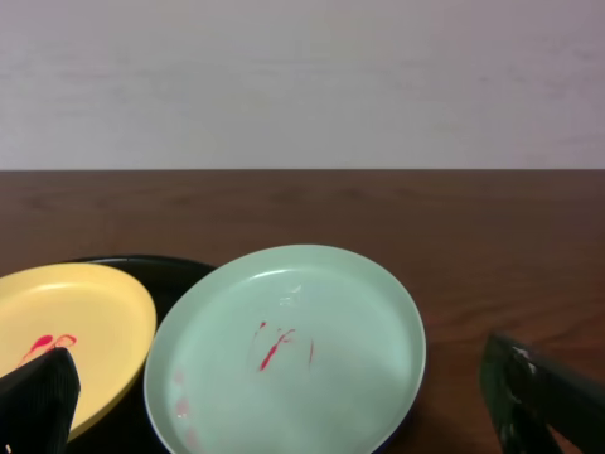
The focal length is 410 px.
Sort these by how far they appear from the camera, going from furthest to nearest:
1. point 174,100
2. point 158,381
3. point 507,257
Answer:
1. point 174,100
2. point 507,257
3. point 158,381

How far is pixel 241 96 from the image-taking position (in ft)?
1.84

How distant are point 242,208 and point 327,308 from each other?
23.1 cm

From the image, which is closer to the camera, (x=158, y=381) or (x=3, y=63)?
(x=158, y=381)

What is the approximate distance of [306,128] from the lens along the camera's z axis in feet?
1.92

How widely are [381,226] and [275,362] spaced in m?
0.25

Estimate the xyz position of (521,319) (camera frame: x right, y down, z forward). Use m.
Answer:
(0.183, 0.078, 0.360)

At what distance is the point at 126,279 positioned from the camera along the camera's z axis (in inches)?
13.21

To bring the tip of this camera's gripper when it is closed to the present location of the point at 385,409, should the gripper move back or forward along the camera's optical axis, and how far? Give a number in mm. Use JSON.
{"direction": "forward", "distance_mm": 138}

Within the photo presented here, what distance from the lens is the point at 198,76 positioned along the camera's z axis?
54.4 cm

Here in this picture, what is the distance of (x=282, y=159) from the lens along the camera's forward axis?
60.9 centimetres

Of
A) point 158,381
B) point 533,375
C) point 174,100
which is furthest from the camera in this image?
point 174,100

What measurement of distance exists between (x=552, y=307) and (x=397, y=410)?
0.23m

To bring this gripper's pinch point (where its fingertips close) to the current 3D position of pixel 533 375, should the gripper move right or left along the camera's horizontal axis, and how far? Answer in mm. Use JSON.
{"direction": "right", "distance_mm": 52}

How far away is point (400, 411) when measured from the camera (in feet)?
0.72

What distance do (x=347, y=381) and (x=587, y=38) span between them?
0.56 meters

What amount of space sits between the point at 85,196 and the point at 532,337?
0.52 m

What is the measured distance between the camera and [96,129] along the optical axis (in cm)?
57.6

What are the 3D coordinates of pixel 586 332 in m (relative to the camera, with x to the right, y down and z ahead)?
(0.230, 0.086, 0.353)

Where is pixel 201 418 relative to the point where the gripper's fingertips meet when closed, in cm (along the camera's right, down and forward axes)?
(-5.4, 8.3, 15.1)

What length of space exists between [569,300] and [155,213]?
43.3 centimetres

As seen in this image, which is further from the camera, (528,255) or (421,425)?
(528,255)

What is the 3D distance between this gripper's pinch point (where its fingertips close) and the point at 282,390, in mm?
178

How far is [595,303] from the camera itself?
385 millimetres

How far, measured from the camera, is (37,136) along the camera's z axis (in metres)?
0.58

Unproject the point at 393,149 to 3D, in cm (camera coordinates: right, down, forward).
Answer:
(13.1, -11.3, 61.0)
